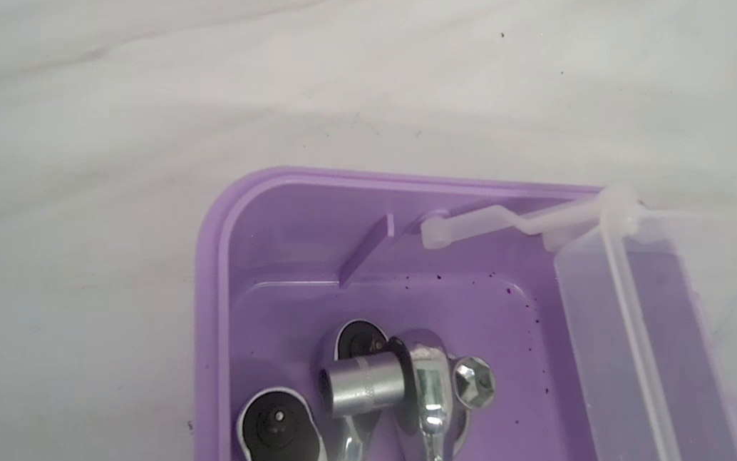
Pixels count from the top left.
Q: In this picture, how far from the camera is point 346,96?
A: 0.234 m from the camera.
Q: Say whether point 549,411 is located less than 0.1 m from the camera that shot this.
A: No.
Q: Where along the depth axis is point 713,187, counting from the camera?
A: Maybe 0.298 m.
